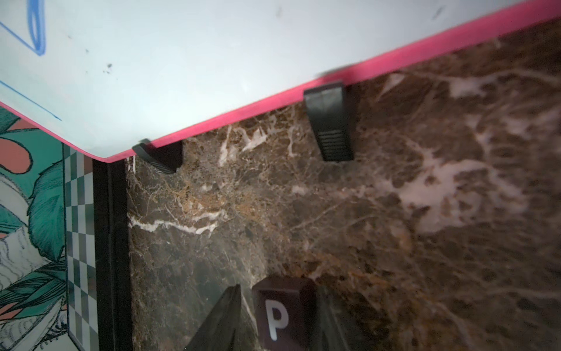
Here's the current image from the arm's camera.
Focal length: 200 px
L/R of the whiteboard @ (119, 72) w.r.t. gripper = left
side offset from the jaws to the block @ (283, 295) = 2 mm right
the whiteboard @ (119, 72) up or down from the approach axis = up
